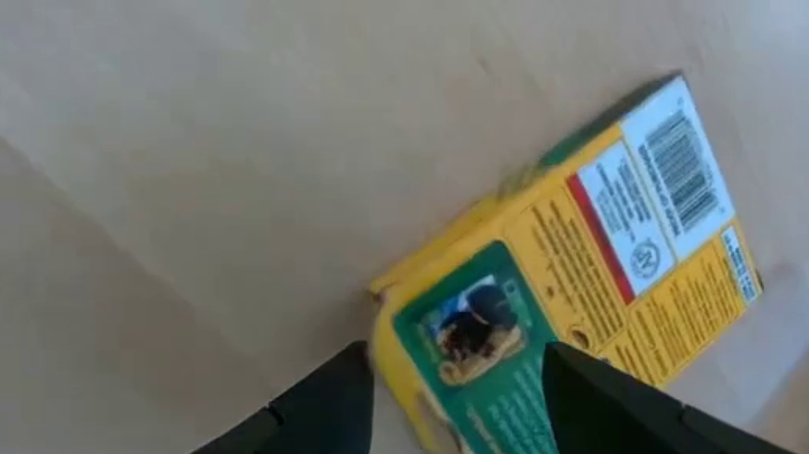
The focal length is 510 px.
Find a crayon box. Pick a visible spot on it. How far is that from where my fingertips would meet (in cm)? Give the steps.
Where the fingertips would meet: pixel (467, 363), depth ≈ 10.9 cm
Crayon box: pixel (592, 297), depth ≈ 12.8 cm
Forward = object depth - fingertip depth = 12.8 - 10.9 = 1.9 cm
Right of the fingertips ≈ 3.4 cm
Down from the fingertips ≈ -1.3 cm
Straight-line distance = sqrt(forward^2 + right^2 + down^2) = sqrt(1.9^2 + 3.4^2 + (-1.3)^2) = 4.1 cm
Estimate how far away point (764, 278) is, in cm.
16.6
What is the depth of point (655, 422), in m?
0.069
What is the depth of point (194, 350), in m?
0.106
